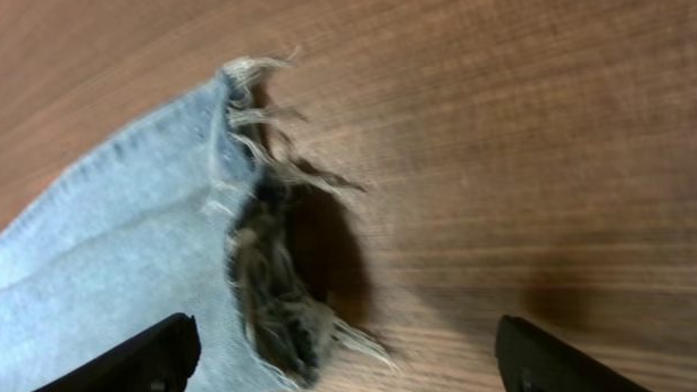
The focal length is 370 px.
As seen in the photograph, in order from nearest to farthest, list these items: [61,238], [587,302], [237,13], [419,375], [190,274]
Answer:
[587,302]
[419,375]
[237,13]
[190,274]
[61,238]

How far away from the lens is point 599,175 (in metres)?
0.092

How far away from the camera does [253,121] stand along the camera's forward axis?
5.92 inches

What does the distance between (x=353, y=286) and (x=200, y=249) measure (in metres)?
0.080

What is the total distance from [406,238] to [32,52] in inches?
11.31

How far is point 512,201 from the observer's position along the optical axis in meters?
0.104

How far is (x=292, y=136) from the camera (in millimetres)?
141

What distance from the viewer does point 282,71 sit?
14.0cm

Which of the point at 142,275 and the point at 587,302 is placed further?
the point at 142,275

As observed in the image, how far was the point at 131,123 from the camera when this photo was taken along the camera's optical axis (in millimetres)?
195

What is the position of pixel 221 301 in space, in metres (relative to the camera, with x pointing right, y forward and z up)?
(-0.057, 0.165, -0.047)

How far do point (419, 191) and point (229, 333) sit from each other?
10.8 cm

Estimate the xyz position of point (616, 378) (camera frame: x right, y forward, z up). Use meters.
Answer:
(0.045, 0.061, -0.031)

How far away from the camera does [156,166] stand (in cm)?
18.4

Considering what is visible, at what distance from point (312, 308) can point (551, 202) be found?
3.52 inches

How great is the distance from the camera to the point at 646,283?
0.090 meters

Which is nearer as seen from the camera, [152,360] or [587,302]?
[152,360]

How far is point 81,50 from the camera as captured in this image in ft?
0.704

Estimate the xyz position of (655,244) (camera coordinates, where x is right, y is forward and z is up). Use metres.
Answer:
(0.074, 0.088, -0.012)

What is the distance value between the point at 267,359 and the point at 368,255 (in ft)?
0.166

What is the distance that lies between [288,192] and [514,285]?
0.086 metres

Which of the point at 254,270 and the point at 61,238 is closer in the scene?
the point at 254,270

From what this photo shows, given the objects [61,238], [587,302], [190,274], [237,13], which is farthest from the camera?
[61,238]
